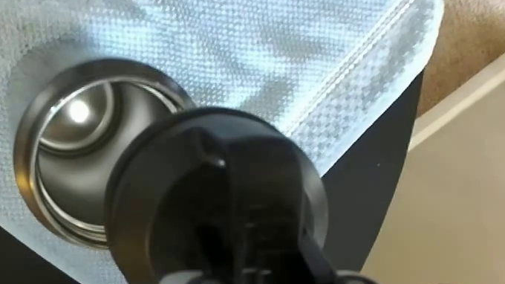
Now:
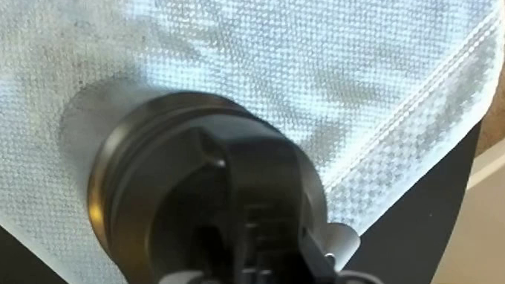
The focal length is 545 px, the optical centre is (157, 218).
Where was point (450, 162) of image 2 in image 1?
[394, 112]
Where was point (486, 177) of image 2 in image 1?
[441, 126]
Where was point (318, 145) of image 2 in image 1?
[267, 100]
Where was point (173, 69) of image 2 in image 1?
[119, 29]
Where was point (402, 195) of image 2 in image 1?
[350, 147]
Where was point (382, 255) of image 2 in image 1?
[334, 207]
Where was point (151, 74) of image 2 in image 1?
[97, 35]
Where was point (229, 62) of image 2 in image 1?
[175, 21]
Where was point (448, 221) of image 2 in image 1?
[395, 169]
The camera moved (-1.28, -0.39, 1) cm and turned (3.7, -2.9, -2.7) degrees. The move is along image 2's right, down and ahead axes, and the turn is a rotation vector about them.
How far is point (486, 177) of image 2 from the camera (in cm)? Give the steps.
In image 1: (441, 126)
Lens distortion: small
With the camera's turn undone = (441, 126) rotated by (-3.7, 2.9, 2.7) degrees = (478, 174)
Shift in x = 478 − 486 = -8 px, too small to triangulate
Depth ≈ 127.9 cm
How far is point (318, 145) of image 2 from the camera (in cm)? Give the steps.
In image 1: (267, 100)
Lens distortion: small
With the camera's turn undone = (267, 100) rotated by (-3.7, 2.9, 2.7) degrees = (299, 141)
Shift in x = 299 − 318 = -19 px
Pixels from centre = 299 − 157 = 142 px
Depth = (focal length × move right − pixels from centre × move ahead) / shift = (545 × (-1.28) − 142 × 1) / (-19) = (-697.6 − 142) / (-19) = -839.6 / (-19) = 44.2 cm
